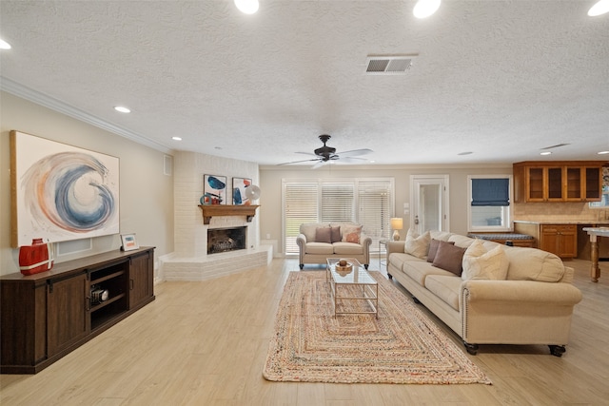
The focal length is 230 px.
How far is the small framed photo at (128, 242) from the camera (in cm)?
329.7
